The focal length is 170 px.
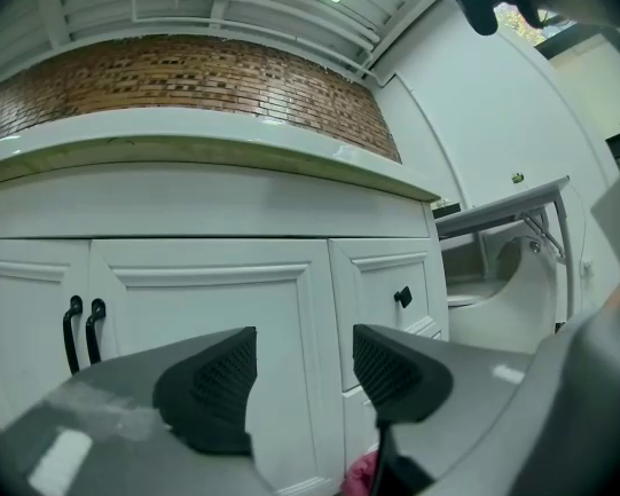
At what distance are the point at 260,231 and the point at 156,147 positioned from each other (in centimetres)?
15.3

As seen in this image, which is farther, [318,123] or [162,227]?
[318,123]

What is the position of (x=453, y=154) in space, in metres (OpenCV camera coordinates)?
(0.926, -0.582, 0.841)

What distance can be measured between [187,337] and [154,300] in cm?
5.0

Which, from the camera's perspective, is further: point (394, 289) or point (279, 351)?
point (394, 289)

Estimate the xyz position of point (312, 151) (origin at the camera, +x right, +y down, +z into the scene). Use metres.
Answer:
(0.004, -0.120, 0.197)

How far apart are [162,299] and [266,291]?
0.362ft

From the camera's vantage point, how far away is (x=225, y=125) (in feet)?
0.493

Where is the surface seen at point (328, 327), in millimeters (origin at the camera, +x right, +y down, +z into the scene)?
(24, 101, 212)

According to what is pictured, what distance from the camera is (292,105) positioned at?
0.821 meters

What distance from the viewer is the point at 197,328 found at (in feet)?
0.488

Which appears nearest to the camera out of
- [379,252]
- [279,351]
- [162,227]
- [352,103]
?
[162,227]

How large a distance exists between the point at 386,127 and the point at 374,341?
5.470ft

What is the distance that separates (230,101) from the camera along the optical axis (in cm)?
66.3

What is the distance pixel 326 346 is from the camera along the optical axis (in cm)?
20.6

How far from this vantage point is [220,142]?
0.151 meters

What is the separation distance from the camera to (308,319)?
0.203m

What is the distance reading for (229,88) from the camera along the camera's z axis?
0.665 metres

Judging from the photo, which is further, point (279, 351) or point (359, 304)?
point (359, 304)

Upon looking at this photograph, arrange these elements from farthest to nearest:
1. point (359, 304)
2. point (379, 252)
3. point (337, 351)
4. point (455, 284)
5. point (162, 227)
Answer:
point (455, 284), point (379, 252), point (359, 304), point (337, 351), point (162, 227)

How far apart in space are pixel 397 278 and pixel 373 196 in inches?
5.99

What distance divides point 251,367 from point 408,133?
1572mm

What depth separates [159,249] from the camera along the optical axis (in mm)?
141
